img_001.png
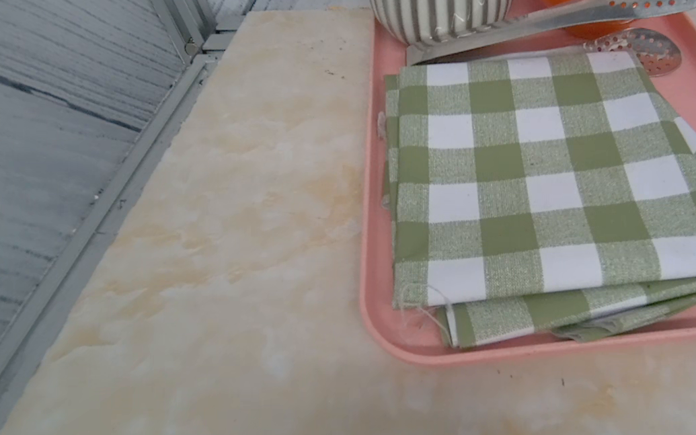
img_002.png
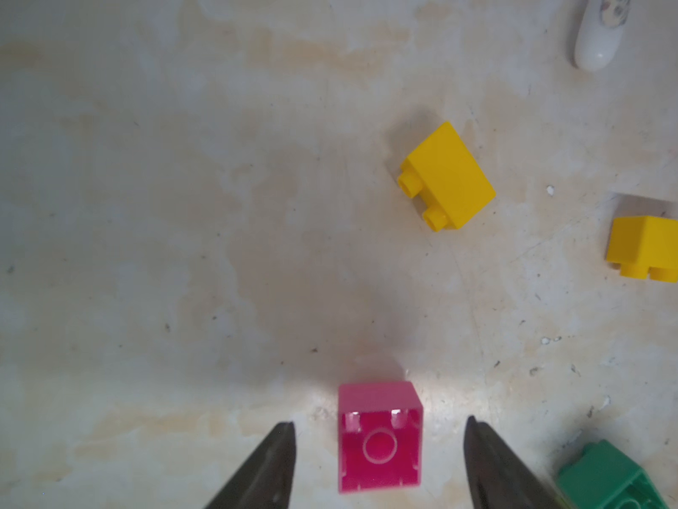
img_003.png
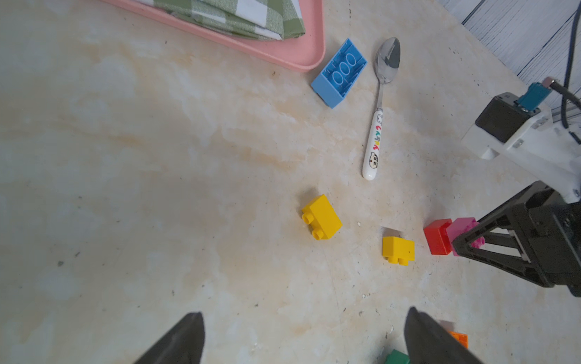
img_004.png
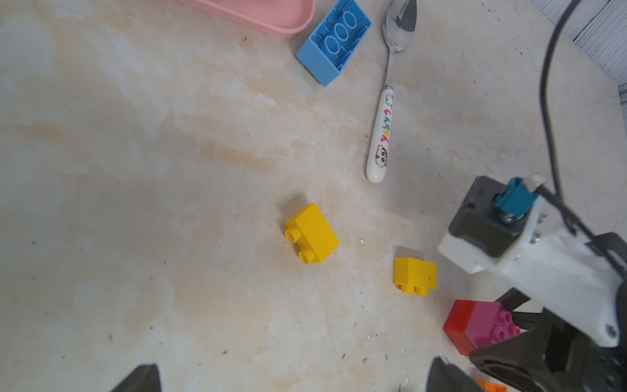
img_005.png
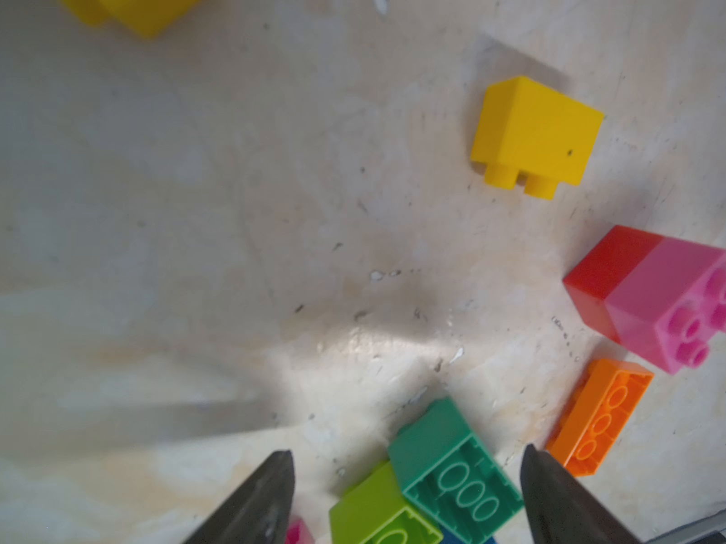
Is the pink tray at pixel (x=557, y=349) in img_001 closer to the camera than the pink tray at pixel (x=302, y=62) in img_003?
yes
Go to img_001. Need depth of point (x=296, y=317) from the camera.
around 215 mm
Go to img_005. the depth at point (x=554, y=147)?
around 79 mm
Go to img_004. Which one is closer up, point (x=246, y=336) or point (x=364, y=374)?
point (x=246, y=336)
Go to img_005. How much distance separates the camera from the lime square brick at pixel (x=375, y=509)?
around 110 mm
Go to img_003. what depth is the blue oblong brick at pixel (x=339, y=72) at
around 232 mm
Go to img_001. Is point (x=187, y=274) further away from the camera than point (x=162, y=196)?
no
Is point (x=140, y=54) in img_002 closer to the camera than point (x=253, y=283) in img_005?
no
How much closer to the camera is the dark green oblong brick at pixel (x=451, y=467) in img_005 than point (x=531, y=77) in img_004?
380 mm
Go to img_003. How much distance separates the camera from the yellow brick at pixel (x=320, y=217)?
around 200 mm
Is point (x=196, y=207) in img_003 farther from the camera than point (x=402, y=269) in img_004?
no
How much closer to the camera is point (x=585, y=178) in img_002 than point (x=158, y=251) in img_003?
41 mm
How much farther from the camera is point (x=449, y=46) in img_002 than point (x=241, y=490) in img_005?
33 mm
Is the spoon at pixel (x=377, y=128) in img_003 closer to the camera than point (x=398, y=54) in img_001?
yes
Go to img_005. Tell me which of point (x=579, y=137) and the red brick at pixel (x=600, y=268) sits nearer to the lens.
point (x=579, y=137)
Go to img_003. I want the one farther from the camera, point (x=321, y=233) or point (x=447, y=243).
point (x=447, y=243)
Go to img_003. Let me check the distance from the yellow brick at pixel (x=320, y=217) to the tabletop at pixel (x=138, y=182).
around 136 mm
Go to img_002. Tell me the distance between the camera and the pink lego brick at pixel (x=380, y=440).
around 100 mm
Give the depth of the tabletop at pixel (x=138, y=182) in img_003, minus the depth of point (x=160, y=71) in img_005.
88 mm
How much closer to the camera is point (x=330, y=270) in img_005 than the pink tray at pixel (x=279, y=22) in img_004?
139 mm
